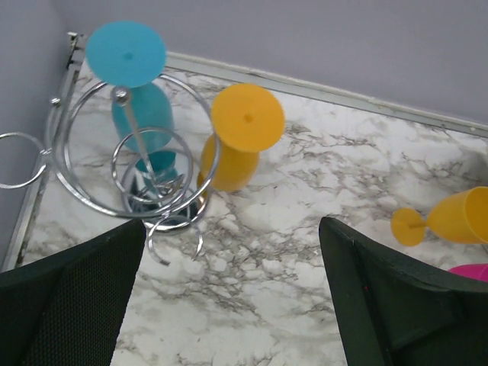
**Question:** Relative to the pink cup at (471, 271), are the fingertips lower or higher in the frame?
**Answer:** Higher.

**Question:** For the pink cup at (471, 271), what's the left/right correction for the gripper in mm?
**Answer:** Right: 323 millimetres.

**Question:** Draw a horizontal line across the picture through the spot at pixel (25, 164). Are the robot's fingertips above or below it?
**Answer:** Below.

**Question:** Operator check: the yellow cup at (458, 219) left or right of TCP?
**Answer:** Right.

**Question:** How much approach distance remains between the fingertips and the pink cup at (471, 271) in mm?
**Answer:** 91 millimetres.

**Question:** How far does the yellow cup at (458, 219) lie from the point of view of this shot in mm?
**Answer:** 424 millimetres.

